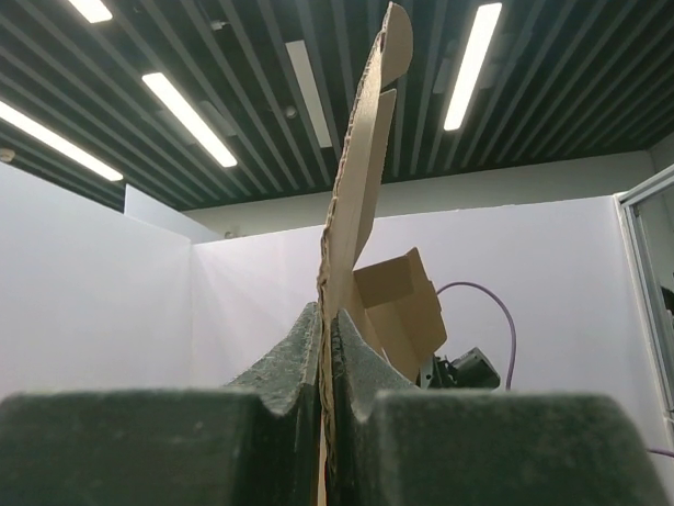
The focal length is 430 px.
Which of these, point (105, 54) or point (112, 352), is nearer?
point (112, 352)

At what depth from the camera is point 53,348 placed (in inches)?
25.85

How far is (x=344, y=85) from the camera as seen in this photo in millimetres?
2633

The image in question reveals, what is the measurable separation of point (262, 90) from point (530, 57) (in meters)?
1.595

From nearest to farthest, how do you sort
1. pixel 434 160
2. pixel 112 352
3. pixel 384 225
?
1. pixel 112 352
2. pixel 384 225
3. pixel 434 160

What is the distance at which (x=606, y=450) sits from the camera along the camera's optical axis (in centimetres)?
3.0

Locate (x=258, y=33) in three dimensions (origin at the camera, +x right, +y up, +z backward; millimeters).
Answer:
(-390, 1084, -2123)

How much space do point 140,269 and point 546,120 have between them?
321.6 centimetres

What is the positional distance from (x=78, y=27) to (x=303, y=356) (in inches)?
95.73

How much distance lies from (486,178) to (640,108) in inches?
49.47

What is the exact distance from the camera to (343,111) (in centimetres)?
289.8

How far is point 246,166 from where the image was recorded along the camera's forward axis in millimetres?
3512

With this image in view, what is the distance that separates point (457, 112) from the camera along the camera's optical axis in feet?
9.486

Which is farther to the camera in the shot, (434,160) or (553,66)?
(434,160)

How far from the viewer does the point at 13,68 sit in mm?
2153

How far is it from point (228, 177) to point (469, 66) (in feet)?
7.004

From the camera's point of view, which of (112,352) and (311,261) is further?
(311,261)

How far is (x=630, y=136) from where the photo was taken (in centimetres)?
352.5

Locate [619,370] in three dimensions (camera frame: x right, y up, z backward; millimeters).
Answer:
(600, -249, -904)

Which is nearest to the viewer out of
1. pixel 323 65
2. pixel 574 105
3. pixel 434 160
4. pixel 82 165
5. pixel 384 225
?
pixel 384 225

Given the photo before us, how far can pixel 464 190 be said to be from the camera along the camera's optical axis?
400.9cm

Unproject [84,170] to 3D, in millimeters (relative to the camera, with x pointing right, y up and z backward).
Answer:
(-2022, 659, -3403)

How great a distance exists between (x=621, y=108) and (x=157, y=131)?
3.267 m
